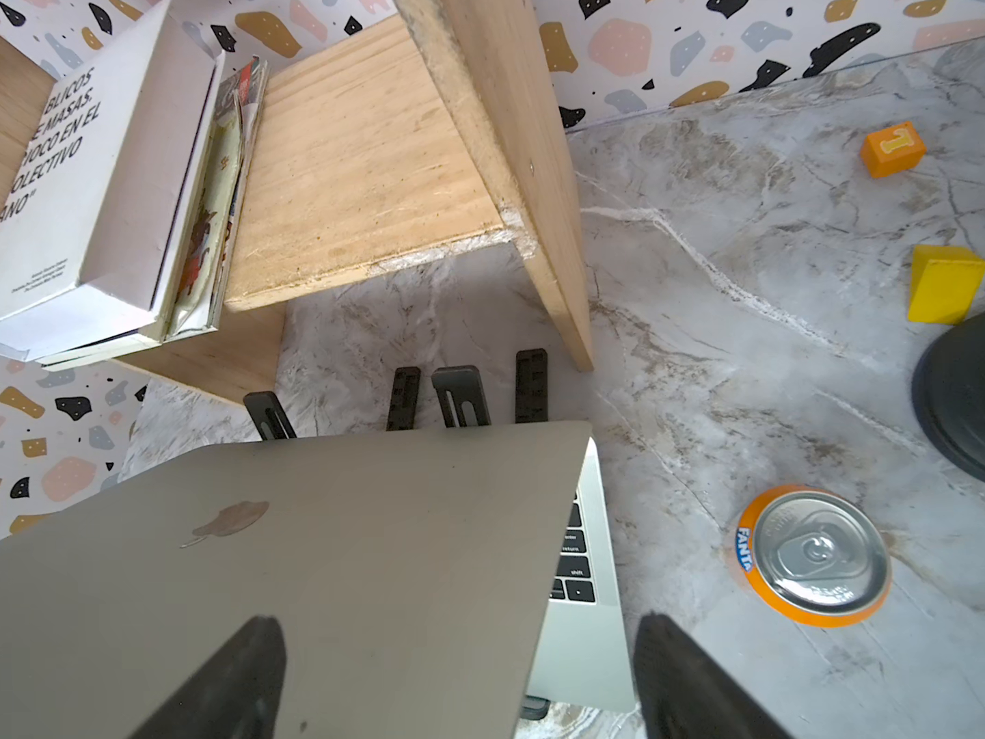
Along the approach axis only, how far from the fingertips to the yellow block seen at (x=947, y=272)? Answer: about 0.250m
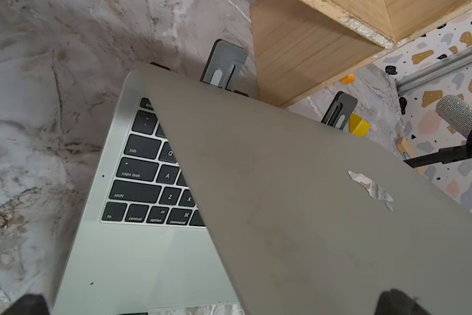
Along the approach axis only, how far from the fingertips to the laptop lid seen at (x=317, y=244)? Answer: about 0.044m
